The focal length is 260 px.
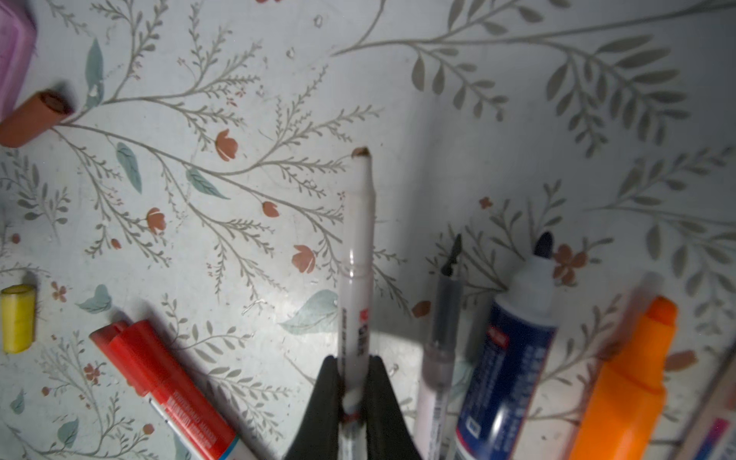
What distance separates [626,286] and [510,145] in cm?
5.9

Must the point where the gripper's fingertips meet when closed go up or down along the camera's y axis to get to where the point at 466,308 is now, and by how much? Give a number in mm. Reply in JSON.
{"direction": "up", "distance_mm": 20}

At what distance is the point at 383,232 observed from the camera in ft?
0.332

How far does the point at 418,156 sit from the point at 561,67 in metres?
0.049

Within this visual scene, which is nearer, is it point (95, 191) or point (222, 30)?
point (222, 30)

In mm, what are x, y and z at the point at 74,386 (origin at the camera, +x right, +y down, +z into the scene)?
(-177, 96, 162)

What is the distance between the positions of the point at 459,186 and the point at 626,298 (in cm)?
6.5

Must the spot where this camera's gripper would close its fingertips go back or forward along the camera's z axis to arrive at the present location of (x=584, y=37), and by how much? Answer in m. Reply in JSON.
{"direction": "back", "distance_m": 0.017}

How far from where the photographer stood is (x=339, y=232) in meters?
0.105

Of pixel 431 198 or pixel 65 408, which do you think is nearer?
pixel 431 198

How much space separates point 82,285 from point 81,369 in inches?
2.18

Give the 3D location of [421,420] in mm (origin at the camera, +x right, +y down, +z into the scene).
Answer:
(27, 73, 102)

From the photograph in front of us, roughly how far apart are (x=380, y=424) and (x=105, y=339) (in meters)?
0.151

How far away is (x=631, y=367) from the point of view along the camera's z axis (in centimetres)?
8.1

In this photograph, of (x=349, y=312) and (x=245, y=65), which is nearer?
(x=349, y=312)

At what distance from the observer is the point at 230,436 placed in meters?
0.130

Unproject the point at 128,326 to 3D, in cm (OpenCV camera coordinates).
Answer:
(-12.3, 5.2, 14.0)

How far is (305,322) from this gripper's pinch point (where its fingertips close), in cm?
3.2

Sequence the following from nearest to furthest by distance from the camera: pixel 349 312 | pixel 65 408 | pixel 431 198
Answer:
pixel 349 312 → pixel 431 198 → pixel 65 408

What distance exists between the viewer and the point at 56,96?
0.398 ft

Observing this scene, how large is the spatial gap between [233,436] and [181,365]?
4.4 centimetres

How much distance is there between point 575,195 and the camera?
8.5 cm

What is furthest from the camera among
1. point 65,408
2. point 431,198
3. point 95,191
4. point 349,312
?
point 65,408

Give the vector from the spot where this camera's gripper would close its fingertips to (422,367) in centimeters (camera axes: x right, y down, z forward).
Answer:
(2.8, 0.3, 0.9)

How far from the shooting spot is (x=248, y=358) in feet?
0.417

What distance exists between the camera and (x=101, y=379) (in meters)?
0.155

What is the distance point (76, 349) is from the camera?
156 millimetres
